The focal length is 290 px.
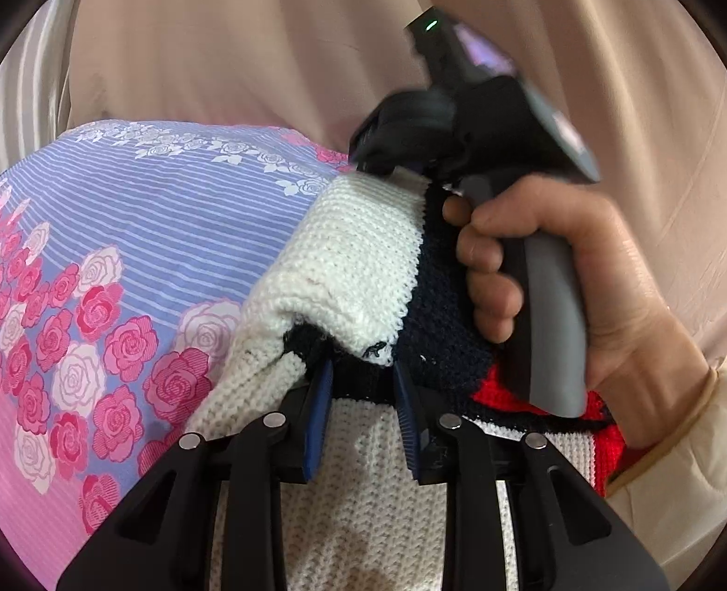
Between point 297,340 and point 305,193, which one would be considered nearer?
point 297,340

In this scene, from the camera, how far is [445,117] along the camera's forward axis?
99 mm

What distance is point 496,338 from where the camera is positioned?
4.25 inches

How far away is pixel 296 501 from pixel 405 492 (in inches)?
1.75

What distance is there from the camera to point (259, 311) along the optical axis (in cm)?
9.5

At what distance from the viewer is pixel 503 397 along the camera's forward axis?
10.8 cm

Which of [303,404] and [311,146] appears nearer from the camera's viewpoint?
[303,404]

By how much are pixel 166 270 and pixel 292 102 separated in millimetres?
249

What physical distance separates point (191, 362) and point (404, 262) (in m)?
0.104

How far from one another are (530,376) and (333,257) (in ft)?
0.292

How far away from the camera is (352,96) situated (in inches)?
9.94

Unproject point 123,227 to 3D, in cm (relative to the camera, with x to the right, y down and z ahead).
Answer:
(-16.2, -4.6, 13.9)

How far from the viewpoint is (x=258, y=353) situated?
94 mm

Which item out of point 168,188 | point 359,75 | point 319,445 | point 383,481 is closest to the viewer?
point 319,445

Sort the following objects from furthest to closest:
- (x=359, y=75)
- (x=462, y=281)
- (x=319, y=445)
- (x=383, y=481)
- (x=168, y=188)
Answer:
(x=359, y=75), (x=168, y=188), (x=462, y=281), (x=383, y=481), (x=319, y=445)

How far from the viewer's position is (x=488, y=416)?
0.356 ft

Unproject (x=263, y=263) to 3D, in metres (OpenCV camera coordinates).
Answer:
(-0.053, -0.017, 0.146)

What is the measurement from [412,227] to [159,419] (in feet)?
0.467

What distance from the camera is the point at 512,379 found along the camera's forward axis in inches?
4.10

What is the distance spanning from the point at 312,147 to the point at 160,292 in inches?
9.02

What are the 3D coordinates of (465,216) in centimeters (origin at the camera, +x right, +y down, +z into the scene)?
(4.7, -3.6, 12.2)

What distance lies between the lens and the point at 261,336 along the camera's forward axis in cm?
9.4

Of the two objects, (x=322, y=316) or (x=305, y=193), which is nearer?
(x=322, y=316)
